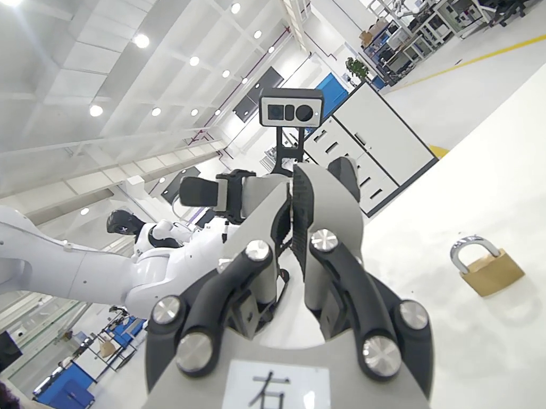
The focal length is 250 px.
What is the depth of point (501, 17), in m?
3.67
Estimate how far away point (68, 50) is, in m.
3.02
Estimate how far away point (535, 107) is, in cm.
35.8
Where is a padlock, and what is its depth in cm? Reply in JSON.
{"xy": [489, 268], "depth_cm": 21.8}
